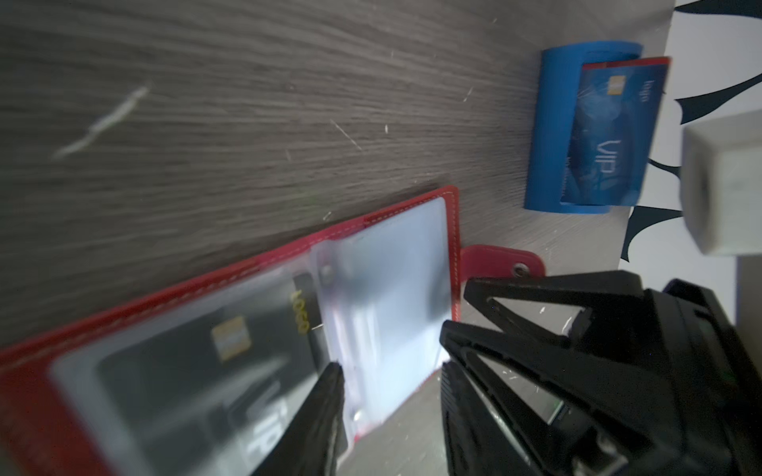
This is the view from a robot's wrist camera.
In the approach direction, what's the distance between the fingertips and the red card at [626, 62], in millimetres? 132 mm ahead.
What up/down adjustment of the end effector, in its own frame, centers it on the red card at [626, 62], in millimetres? It's 102 mm up in the gripper's frame.
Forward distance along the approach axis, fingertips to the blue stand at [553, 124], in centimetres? Still 13.2 cm.
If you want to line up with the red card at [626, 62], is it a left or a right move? right
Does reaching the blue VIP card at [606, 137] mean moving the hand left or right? Should be right.
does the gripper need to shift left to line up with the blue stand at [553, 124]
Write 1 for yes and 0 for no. 0
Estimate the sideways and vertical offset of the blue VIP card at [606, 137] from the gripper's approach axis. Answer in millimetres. Go 149 mm right and 61 mm up.
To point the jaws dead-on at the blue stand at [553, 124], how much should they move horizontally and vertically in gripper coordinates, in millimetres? You'd move 116 mm right and 67 mm up.
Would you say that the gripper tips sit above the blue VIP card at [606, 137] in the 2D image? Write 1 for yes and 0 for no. 0.
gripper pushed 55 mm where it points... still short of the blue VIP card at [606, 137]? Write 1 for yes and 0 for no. 1
